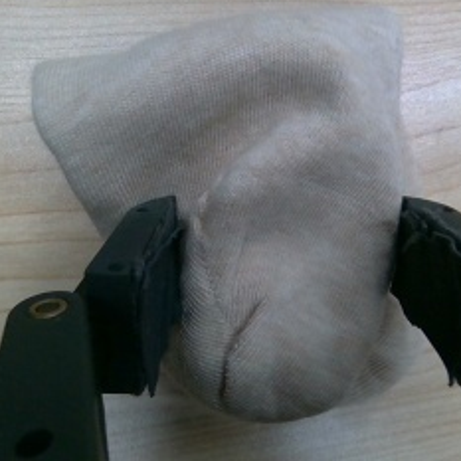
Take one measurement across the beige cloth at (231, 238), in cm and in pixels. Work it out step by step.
Physical size ≈ 8.5 cm
Edges: (212, 23), (248, 417)
Size in pixels = √((248 - 212)² + (417 - 23)²) = 396 px
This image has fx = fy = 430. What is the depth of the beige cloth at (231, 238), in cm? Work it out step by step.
Depth = focal length × physical size / size in pixels = 430 × 8.5 / 396 = 9.2 cm
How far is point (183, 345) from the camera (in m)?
0.093
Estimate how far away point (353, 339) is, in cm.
9.5
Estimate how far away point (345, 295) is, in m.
0.095
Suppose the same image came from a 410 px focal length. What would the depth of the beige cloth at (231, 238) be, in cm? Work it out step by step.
Depth = focal length × physical size / size in pixels = 410 × 8.5 / 396 = 8.8 cm
